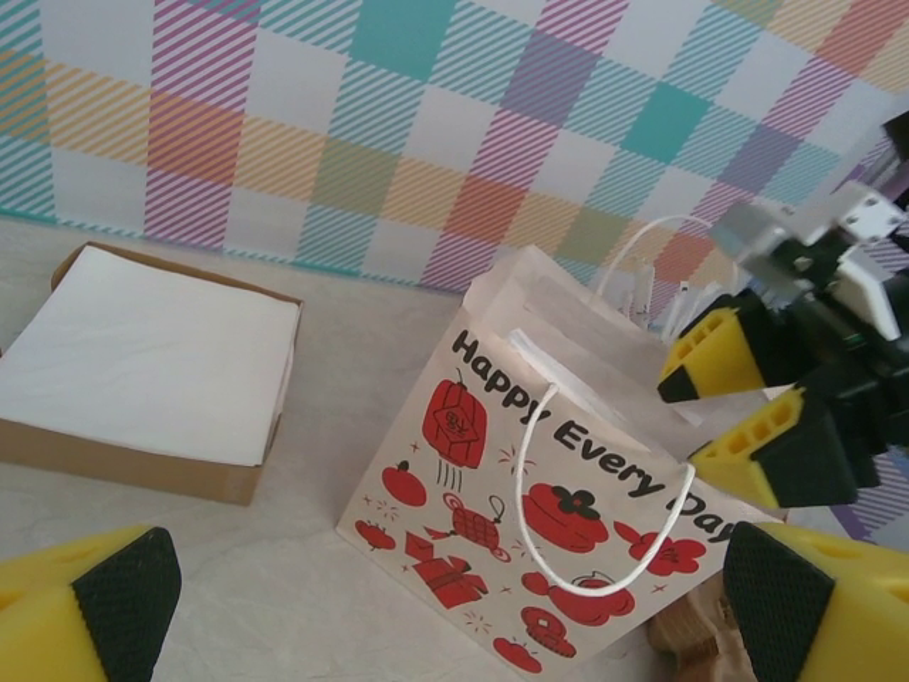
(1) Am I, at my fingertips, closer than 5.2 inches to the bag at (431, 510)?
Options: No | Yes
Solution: No
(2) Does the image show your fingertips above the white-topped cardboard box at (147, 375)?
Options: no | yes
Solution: no
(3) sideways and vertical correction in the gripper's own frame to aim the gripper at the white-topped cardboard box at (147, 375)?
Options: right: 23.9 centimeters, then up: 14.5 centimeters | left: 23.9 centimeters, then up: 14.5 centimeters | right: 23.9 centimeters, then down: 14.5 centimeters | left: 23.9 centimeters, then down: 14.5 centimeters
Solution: left: 23.9 centimeters, then down: 14.5 centimeters
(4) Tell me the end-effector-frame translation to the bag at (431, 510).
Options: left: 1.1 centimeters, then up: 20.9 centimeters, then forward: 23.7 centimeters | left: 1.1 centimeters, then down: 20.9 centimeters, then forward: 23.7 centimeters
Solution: left: 1.1 centimeters, then down: 20.9 centimeters, then forward: 23.7 centimeters
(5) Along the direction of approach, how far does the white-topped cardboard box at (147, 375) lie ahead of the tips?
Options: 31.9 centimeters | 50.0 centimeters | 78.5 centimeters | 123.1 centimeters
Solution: 31.9 centimeters
